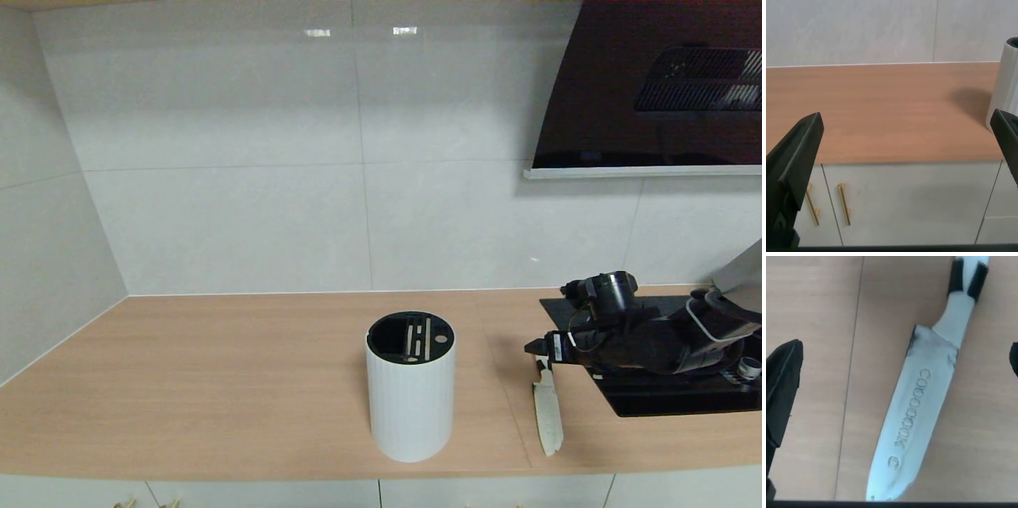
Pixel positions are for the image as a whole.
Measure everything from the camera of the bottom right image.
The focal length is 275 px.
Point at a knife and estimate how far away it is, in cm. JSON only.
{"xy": [930, 395], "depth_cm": 22.2}
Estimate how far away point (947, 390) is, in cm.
22.2
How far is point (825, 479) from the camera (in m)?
0.228
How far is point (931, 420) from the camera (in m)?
0.219
